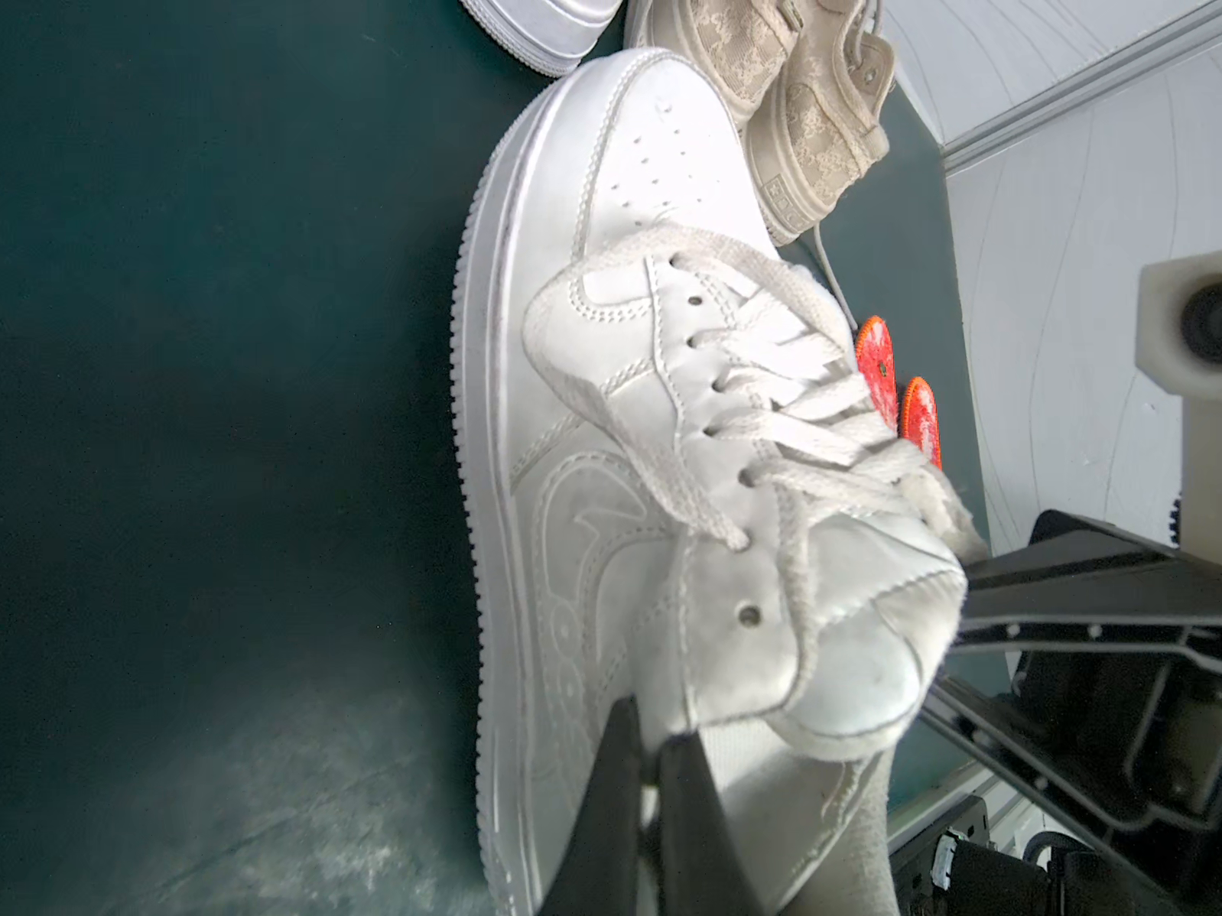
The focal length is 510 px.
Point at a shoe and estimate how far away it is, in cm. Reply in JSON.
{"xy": [716, 540], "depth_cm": 9.8}
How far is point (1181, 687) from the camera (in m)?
0.118
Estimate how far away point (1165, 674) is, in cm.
11.8
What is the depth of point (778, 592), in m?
0.095
